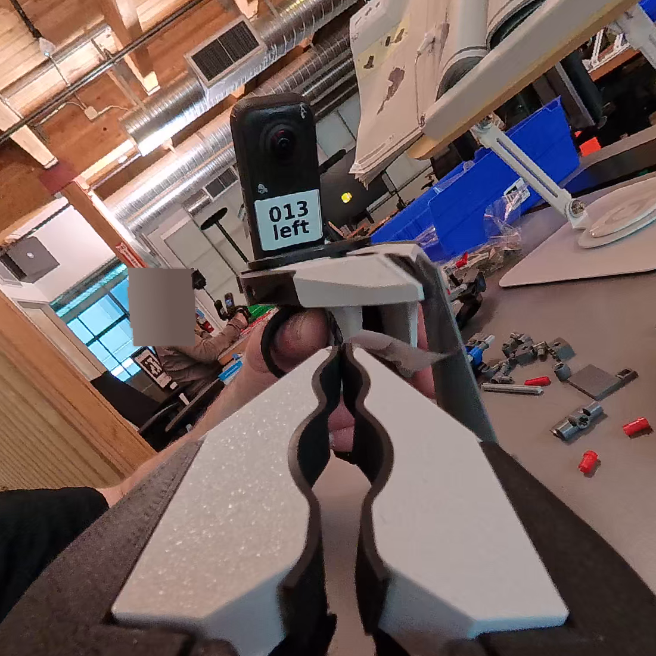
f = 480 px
Straight-line distance, the spot at pixel <358, 174> to the spot at pixel <22, 132> in cm?
=> 476.9 centimetres.
Please give distance of the spot at pixel <448, 582> from the spot at pixel <298, 350>. (in cm)
=> 16.4 centimetres.
Straight-line distance, the spot at pixel <389, 420> to the spot at pixel <208, 523> in cm?
=> 4.2 centimetres.
In this image, which is closer: the spot at pixel <358, 174> or the spot at pixel <494, 591>?
=> The spot at pixel <494, 591>.
Camera-to-spot at pixel <389, 420> range in cm?
=> 9.8 centimetres.
